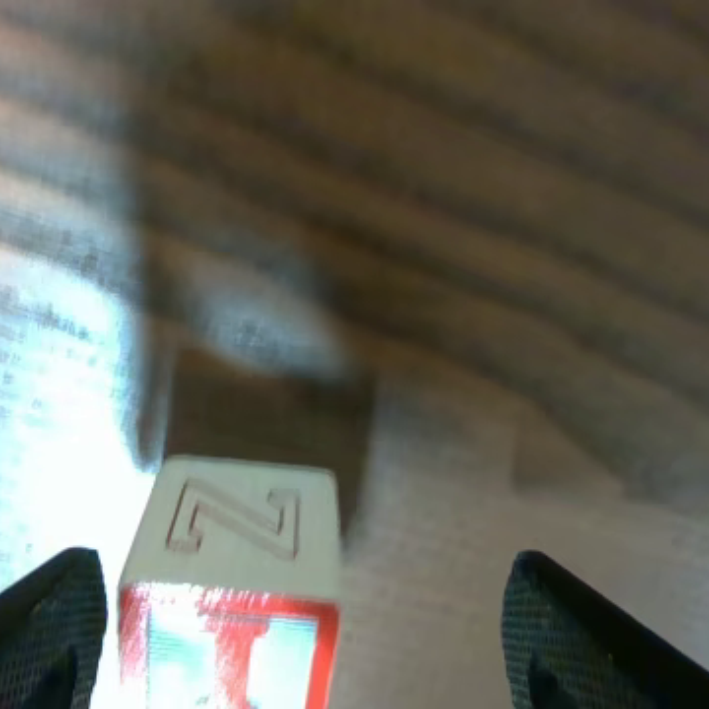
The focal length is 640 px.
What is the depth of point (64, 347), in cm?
10.1
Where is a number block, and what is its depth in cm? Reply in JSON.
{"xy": [229, 587], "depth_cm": 8.2}
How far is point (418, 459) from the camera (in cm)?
10.9
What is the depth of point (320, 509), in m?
0.099
